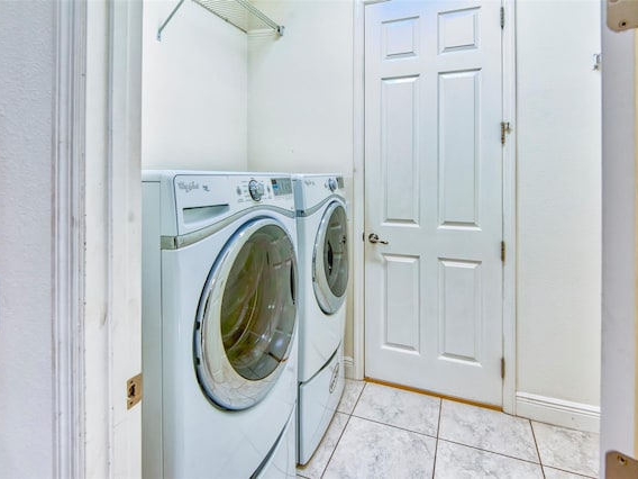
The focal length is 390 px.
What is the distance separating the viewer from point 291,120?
2.43 m

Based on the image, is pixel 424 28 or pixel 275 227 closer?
pixel 275 227

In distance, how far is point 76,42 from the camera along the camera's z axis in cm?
55

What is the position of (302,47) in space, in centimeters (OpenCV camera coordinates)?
(-10, -116, 237)

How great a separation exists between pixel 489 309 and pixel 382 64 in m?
1.48

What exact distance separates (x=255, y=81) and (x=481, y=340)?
6.75 feet

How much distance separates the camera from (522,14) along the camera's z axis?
6.22ft

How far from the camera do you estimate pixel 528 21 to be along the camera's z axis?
6.19 feet

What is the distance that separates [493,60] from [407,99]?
1.53 ft

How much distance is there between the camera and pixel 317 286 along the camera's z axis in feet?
5.45

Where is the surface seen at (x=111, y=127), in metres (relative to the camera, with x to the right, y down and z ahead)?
(-0.31, -0.16, 0.59)

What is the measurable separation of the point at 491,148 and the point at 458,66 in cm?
47

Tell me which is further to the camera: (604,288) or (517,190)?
(517,190)

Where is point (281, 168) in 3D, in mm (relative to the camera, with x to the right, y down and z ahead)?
(-235, -450, 2476)

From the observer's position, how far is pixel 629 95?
1.73 ft

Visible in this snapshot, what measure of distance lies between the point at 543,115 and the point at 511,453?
1.58m

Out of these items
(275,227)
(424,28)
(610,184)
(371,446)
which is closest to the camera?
(610,184)

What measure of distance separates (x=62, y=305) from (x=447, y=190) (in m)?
1.92

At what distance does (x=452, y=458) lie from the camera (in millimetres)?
1692

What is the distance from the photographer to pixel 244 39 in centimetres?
247

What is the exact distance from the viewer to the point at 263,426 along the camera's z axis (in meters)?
1.25

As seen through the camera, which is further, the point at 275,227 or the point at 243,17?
the point at 243,17

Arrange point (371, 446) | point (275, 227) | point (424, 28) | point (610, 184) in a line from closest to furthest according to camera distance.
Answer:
point (610, 184) → point (275, 227) → point (371, 446) → point (424, 28)
